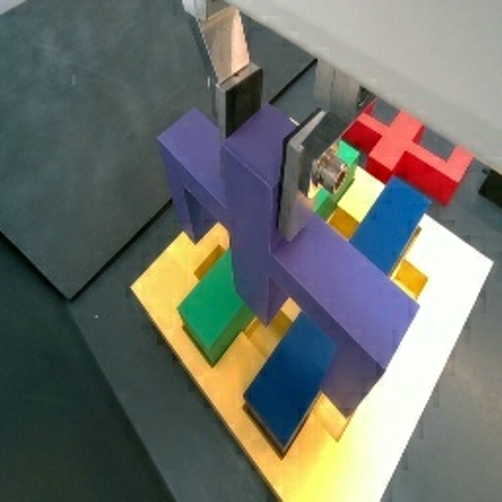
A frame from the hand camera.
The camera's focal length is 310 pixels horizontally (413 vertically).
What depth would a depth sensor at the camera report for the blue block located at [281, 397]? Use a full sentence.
In this image, the depth of the blue block located at [281, 397] is roughly 204 mm.
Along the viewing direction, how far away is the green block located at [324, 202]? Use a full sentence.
In this image, the depth of the green block located at [324, 202] is roughly 281 mm.
